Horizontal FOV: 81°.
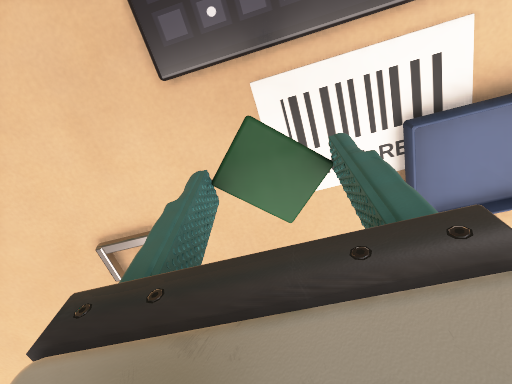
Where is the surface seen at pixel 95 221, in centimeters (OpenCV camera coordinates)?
(-19.4, 3.6, 36.1)

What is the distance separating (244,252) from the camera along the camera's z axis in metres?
0.376

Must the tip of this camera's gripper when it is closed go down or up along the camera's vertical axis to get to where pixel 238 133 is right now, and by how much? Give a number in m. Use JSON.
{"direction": "up", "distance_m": 0.020}

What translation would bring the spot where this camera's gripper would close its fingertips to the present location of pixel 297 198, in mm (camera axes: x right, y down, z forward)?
(17, 17, 3)

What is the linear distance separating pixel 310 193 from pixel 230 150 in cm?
5.6

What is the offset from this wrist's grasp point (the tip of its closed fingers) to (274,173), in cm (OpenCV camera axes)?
(0.2, 0.2, -0.4)

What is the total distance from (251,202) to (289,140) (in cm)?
4.6

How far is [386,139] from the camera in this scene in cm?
30.4

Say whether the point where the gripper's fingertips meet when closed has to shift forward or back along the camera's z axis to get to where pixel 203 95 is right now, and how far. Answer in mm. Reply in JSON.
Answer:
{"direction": "forward", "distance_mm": 106}

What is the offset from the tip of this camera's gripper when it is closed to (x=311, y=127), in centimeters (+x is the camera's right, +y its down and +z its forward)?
(4.7, -5.2, 11.5)

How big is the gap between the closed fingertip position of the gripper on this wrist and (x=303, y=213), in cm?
17.4

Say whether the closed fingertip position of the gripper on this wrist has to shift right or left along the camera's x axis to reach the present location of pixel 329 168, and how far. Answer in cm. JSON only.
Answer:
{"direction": "right", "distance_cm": 3.5}

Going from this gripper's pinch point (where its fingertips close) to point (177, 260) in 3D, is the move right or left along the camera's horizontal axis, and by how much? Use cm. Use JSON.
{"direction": "left", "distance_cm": 4.0}

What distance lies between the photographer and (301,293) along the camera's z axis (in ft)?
0.201

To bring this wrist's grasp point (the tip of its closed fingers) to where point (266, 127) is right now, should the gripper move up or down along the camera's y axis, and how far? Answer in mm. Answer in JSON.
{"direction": "up", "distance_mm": 23}

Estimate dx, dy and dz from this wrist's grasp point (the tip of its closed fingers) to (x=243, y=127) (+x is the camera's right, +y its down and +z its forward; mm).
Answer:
(-16, -23, -16)

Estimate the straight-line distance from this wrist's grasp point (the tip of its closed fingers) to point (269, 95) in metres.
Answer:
0.130

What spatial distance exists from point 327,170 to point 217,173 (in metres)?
0.067

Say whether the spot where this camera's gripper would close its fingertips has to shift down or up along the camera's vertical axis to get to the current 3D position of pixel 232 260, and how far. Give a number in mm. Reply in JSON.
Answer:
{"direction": "down", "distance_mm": 31}

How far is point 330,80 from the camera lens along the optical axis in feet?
0.919
